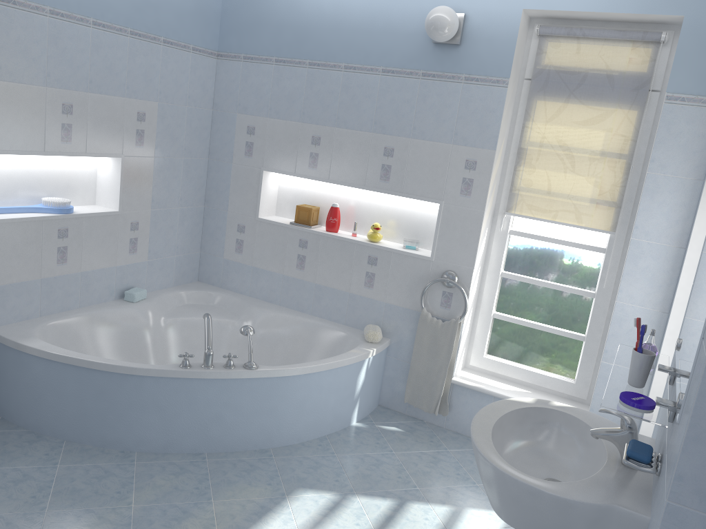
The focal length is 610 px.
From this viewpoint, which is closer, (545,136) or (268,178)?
(545,136)

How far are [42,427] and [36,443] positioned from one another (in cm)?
10

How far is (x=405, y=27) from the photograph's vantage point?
11.4 ft

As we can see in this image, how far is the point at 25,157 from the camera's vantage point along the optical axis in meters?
3.25

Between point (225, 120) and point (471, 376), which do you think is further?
point (225, 120)

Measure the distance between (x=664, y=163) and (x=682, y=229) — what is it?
13.1 inches

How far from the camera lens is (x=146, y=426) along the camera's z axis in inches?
117

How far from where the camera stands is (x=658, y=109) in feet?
10.3

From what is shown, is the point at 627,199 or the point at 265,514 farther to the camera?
the point at 627,199

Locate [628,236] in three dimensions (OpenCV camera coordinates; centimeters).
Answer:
(148, -15, 328)

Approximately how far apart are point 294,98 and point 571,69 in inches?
64.8

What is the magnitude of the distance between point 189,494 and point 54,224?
161 cm

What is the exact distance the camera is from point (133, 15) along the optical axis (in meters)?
3.43

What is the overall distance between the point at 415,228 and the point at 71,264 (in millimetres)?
2020

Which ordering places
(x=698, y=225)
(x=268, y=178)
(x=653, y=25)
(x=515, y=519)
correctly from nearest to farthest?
1. (x=515, y=519)
2. (x=698, y=225)
3. (x=653, y=25)
4. (x=268, y=178)

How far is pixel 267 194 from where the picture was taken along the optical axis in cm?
414

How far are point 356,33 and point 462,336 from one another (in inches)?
74.8

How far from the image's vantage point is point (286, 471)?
9.86 ft

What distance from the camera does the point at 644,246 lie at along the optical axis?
3058 mm

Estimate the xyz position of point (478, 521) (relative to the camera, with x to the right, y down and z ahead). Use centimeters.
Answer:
(58, 119, 282)

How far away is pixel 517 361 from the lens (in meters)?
3.64

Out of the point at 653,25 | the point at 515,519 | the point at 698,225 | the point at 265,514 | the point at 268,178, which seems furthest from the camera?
the point at 268,178

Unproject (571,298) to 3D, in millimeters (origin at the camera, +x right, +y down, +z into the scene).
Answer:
(1235, 192, 3449)
